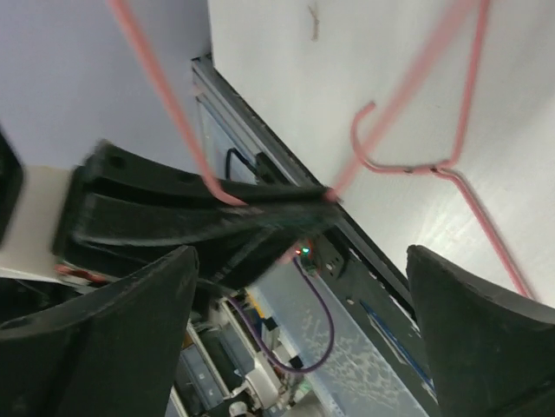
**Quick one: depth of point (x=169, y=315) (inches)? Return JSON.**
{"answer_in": 4.8}

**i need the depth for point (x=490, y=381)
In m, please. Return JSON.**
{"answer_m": 0.080}

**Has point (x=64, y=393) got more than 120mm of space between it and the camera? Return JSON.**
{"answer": false}

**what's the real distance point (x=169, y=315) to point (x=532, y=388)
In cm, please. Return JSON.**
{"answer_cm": 9.9}

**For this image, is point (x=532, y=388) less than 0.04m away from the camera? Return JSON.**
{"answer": false}

